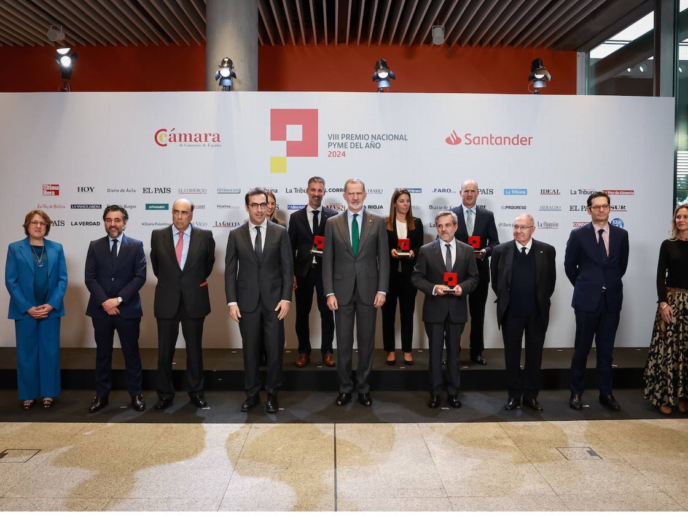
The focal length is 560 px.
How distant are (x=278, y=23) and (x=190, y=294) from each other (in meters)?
4.49

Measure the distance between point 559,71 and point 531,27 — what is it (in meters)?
1.06

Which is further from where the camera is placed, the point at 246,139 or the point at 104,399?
the point at 246,139

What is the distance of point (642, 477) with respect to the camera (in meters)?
3.04

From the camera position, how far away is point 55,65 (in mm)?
8255

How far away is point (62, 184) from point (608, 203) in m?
4.97

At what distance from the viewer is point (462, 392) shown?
4.70 meters

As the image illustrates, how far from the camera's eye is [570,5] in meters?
6.67

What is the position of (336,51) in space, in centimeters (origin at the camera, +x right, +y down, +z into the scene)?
(-10, -300, 810)

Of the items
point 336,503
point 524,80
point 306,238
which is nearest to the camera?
point 336,503

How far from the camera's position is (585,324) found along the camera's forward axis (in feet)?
13.8

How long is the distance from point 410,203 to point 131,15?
4725mm

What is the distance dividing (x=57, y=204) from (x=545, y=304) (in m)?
4.65

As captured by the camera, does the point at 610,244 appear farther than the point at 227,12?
No

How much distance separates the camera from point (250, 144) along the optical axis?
5.52 meters

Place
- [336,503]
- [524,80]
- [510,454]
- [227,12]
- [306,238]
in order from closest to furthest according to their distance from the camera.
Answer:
1. [336,503]
2. [510,454]
3. [306,238]
4. [227,12]
5. [524,80]

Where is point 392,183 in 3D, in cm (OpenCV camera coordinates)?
(49, -75, 557)

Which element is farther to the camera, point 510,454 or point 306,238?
point 306,238

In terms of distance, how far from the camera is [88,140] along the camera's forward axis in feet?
18.2

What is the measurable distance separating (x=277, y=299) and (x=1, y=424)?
212cm

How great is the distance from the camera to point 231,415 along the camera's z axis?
413 cm

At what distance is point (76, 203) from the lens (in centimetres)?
555

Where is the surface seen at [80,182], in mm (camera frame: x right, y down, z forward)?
(-2613, -752, 5545)
